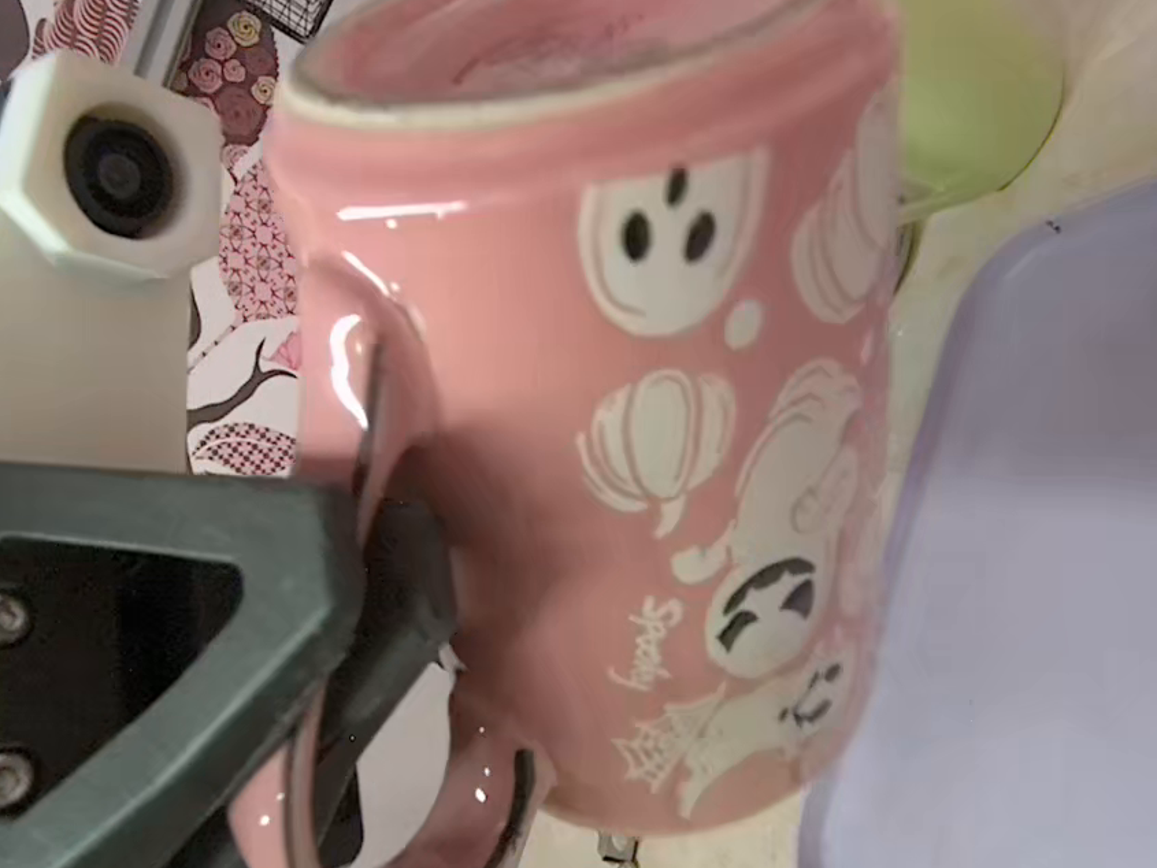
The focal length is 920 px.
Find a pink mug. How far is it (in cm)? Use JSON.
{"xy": [583, 149], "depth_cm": 8.8}
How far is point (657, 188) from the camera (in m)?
0.089
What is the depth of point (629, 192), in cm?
8.9
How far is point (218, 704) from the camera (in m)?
0.113
